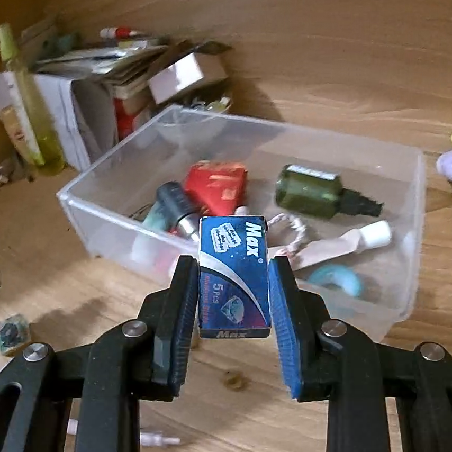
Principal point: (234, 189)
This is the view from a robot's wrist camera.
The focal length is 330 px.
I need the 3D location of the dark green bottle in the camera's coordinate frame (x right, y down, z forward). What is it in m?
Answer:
(0.069, 0.004, 0.272)
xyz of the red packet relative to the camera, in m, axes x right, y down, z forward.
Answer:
(-0.011, -0.004, 0.307)
